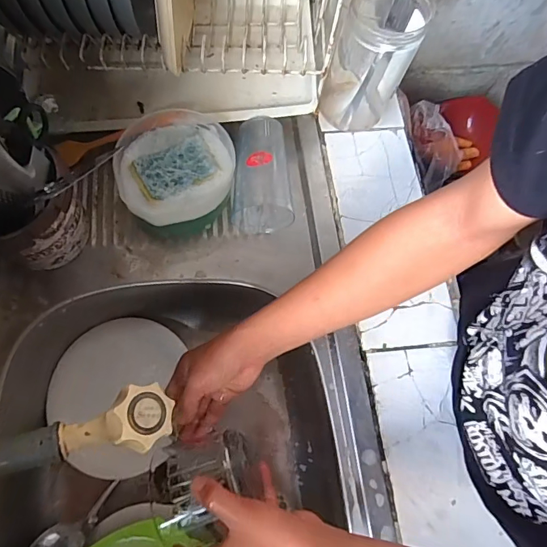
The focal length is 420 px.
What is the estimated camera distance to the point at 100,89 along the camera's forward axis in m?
0.569

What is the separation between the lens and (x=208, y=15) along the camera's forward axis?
24.10 inches

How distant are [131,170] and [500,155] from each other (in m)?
0.388

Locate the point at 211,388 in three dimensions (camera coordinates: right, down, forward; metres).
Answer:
(-0.066, 0.117, 0.442)

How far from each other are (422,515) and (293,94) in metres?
0.514

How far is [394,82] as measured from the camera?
0.526m

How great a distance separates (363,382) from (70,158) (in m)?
0.467

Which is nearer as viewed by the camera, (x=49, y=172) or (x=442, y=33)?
(x=49, y=172)

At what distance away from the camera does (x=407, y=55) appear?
0.478m

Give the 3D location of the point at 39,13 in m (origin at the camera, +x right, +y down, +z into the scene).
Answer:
(-0.274, -0.304, 0.454)

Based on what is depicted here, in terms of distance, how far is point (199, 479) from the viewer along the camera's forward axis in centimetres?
38.5

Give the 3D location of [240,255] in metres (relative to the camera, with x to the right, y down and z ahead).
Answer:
(-0.044, -0.024, 0.542)

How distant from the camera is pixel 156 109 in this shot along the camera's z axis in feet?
1.855

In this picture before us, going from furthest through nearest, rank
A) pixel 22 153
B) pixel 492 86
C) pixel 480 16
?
1. pixel 492 86
2. pixel 480 16
3. pixel 22 153

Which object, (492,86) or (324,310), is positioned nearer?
(324,310)

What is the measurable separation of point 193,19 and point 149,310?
43.2 cm

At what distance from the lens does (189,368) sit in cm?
44.6

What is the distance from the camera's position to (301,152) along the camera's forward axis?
60.3 cm

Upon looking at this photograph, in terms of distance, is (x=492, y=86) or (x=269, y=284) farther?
(x=492, y=86)

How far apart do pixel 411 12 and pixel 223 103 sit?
251 mm

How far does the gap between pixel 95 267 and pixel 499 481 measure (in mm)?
477

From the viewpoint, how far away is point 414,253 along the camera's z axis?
35.9cm

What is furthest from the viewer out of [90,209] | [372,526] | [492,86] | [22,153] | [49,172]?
[492,86]
